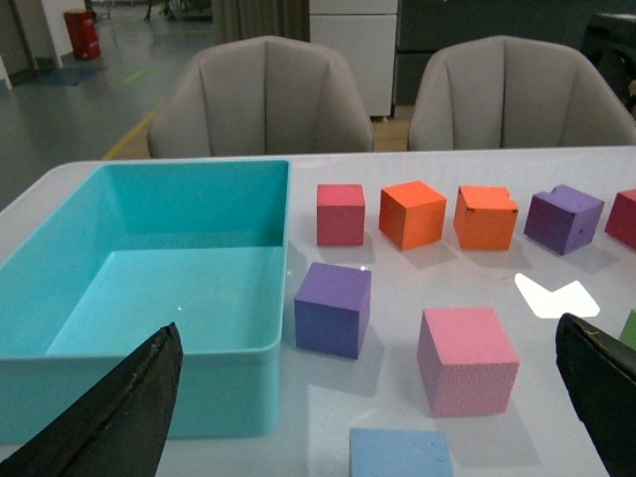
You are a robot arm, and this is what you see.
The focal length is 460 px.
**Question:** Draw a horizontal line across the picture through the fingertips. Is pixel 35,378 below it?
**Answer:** Yes.

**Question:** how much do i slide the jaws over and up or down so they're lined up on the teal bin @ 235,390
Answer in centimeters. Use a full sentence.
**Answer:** Relative to where the gripper currently aims, the teal bin @ 235,390 lies 6.3 centimetres to the left and 19.1 centimetres down.

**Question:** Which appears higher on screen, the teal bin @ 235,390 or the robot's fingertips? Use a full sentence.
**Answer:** The robot's fingertips are higher in the picture.

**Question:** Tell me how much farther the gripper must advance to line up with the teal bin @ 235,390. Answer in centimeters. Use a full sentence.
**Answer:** The axial distance from the jaws to the teal bin @ 235,390 is 14.1 centimetres.

